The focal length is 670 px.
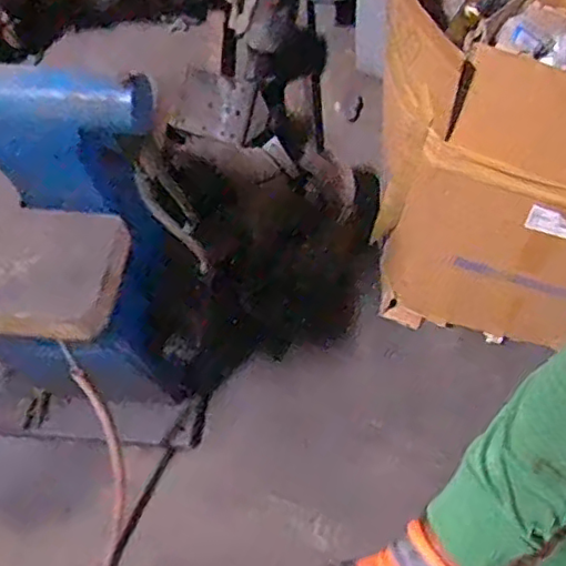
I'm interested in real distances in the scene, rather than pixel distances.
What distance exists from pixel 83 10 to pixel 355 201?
38.47 inches

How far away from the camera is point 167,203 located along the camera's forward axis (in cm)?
96.9

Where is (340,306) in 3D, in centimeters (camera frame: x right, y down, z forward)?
(13.6, 5.5, 156.5)

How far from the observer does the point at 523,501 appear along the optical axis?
449mm

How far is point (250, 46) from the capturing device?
1.717 metres

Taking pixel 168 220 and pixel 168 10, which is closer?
pixel 168 220

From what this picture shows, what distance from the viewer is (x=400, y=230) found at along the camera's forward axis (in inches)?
55.19

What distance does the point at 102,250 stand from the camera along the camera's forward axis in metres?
0.916

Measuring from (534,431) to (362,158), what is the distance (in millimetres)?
1519

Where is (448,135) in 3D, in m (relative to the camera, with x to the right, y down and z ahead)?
(0.289, -0.256, 1.125)

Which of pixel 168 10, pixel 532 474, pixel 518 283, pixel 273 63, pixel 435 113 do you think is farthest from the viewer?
pixel 168 10

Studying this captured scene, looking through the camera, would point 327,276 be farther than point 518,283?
Yes

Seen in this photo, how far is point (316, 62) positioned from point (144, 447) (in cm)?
116.2

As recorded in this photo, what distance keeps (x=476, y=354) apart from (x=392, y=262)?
29.7 centimetres

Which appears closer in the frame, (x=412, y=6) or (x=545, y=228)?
(x=412, y=6)

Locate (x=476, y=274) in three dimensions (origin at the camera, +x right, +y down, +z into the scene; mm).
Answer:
(413, -17, 1389)

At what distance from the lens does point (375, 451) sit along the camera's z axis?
4.830 ft

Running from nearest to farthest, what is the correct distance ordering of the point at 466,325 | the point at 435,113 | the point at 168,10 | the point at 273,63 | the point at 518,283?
the point at 435,113, the point at 518,283, the point at 466,325, the point at 273,63, the point at 168,10

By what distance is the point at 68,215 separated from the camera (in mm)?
934

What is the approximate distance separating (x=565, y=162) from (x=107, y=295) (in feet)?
2.444

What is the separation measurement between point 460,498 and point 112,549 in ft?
3.630

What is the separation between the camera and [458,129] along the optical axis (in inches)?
43.58

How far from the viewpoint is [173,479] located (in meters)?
1.433
